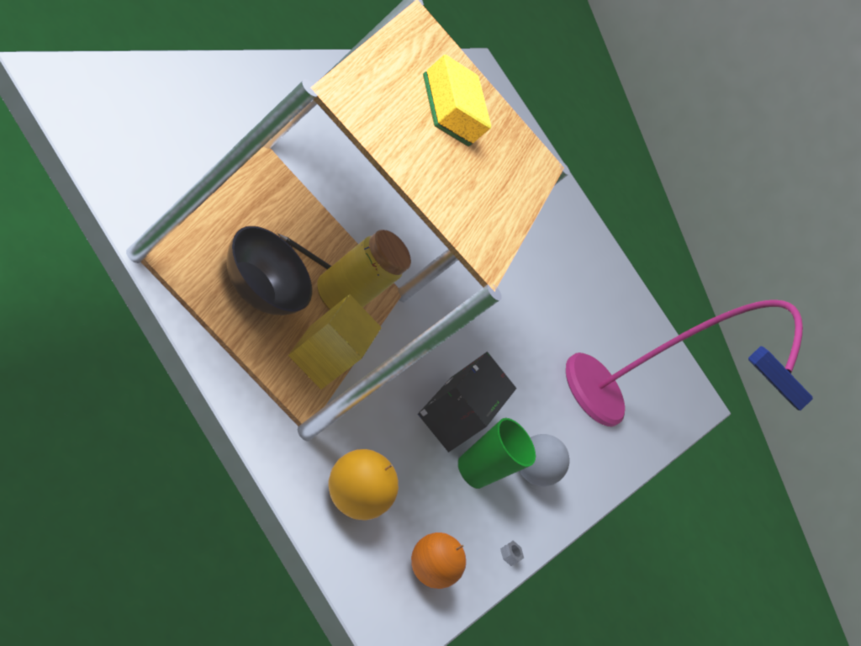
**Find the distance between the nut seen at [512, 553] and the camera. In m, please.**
approximately 1.62 m

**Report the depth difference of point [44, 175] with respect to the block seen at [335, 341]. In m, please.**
approximately 1.20 m

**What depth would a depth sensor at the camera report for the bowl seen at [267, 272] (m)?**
approximately 1.57 m

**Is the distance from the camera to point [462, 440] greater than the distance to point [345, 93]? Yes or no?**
yes

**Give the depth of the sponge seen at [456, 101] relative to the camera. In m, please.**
approximately 1.42 m

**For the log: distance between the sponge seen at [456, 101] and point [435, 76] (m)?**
approximately 0.06 m

